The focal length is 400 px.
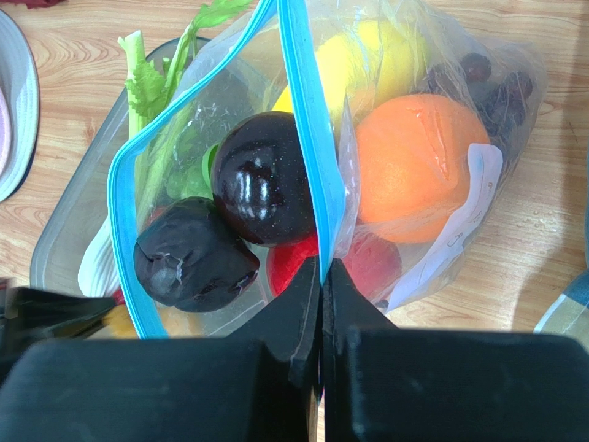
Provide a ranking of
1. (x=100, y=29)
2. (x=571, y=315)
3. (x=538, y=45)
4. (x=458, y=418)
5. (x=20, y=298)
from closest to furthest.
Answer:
(x=458, y=418)
(x=571, y=315)
(x=538, y=45)
(x=20, y=298)
(x=100, y=29)

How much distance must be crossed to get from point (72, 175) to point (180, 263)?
40.7 centimetres

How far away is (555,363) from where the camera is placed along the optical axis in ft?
0.10

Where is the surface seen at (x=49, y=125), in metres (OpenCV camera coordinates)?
(-0.314, -0.123, 0.527)

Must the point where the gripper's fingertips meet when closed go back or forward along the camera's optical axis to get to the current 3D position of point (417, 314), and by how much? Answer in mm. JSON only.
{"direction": "forward", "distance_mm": 193}

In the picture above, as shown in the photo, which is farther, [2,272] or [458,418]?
[2,272]

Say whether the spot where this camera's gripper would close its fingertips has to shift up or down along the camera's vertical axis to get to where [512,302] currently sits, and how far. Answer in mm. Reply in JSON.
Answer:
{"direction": "down", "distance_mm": 50}

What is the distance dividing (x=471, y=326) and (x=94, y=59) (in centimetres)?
50.1

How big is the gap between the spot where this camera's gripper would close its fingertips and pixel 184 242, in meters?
0.07

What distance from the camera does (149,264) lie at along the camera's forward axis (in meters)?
0.19

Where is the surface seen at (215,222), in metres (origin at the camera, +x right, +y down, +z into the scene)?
(-0.037, 0.001, 0.193)

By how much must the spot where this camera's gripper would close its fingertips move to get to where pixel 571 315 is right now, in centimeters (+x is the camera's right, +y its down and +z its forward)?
(16.3, 4.2, 8.4)

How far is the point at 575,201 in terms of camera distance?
0.28 m

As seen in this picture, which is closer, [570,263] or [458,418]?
[458,418]

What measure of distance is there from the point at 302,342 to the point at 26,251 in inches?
24.72

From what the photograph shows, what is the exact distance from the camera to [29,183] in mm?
558

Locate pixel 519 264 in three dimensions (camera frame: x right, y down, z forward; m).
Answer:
(0.179, 0.034, 0.302)

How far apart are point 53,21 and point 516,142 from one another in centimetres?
54.5

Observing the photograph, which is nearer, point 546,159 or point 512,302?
point 546,159

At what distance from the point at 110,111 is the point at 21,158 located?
16.6 centimetres

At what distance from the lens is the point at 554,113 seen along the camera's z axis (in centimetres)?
28.0

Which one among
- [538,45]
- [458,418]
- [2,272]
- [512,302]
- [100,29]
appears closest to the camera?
[458,418]

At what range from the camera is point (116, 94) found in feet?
1.54

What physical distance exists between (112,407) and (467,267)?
0.33m

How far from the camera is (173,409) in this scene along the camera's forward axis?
32 mm

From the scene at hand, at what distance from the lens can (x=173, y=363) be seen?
0.111 feet

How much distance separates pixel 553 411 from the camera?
2.9cm
